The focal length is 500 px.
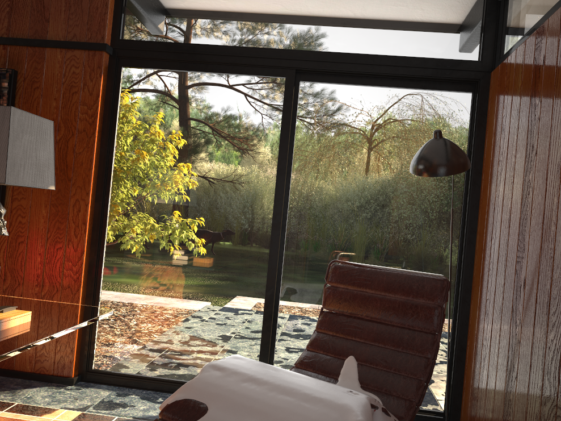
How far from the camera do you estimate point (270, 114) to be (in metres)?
2.90

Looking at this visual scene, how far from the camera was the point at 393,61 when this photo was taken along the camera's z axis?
2.82 m

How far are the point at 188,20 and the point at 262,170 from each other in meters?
0.99

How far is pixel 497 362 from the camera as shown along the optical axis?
2243 millimetres

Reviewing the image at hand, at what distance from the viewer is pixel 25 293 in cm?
294

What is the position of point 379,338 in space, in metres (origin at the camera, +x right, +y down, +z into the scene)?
(0.43, 0.56, 2.19)

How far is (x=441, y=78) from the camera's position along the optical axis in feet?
9.19

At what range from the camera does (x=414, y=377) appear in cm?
201

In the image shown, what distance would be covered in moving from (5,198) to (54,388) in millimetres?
1132

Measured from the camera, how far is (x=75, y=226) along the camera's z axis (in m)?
2.92

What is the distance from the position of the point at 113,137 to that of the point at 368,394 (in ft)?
6.68

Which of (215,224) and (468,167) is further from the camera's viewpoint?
(215,224)

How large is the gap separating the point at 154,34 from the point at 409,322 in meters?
2.17

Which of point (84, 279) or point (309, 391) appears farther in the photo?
point (84, 279)

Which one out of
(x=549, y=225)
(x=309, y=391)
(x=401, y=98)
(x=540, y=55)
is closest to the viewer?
(x=309, y=391)

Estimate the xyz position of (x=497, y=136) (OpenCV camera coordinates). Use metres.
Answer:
(1.10, -0.37, 2.55)

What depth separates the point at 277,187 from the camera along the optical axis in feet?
9.46

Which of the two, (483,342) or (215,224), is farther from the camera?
(215,224)

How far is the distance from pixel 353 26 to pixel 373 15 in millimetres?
130

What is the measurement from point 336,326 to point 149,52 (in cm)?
190

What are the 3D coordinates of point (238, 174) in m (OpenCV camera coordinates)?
(-0.24, -0.21, 2.91)

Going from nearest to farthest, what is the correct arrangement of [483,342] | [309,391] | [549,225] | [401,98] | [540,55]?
[309,391] < [549,225] < [540,55] < [483,342] < [401,98]

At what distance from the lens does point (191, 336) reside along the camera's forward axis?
115 inches
